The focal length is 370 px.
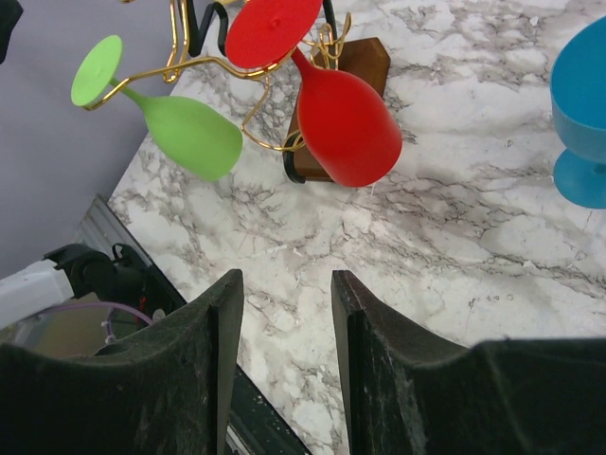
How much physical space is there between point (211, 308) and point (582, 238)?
0.379m

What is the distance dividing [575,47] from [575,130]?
2.18 inches

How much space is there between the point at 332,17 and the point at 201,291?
44.3cm

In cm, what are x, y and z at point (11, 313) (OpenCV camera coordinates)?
(-39.1, 11.2, 49.1)

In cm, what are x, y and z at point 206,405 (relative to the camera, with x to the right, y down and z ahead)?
(-2.3, 4.1, 8.7)

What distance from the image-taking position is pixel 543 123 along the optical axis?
0.389 metres

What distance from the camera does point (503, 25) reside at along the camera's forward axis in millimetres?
440

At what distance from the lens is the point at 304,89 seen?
293 mm

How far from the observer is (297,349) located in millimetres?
474

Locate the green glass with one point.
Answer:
(185, 133)

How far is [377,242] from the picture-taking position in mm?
454

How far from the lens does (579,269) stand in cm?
34.2

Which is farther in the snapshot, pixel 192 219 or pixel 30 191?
pixel 30 191

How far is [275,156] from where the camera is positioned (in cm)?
57.7

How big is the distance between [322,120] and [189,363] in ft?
0.832

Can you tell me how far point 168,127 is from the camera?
396 mm

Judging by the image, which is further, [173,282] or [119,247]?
[119,247]

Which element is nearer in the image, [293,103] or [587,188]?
[587,188]
